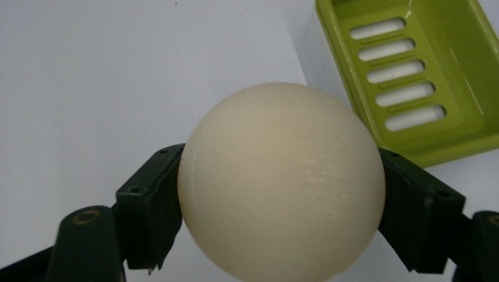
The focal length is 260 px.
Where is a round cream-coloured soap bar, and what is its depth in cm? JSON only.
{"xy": [281, 176], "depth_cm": 7.1}
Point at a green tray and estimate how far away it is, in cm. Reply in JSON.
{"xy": [414, 47], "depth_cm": 17.7}
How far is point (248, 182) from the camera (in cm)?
7.1
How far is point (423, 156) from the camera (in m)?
0.14
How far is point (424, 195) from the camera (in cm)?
6.5
